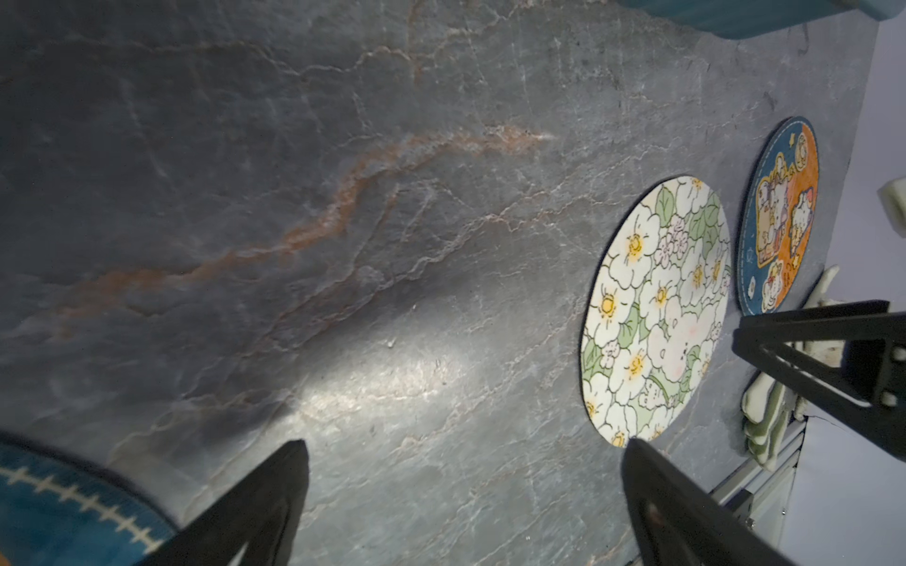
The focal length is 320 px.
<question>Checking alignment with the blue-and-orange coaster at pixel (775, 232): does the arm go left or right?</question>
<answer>right</answer>
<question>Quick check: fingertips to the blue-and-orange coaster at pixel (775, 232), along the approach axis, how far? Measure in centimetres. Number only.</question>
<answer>21.6</answer>
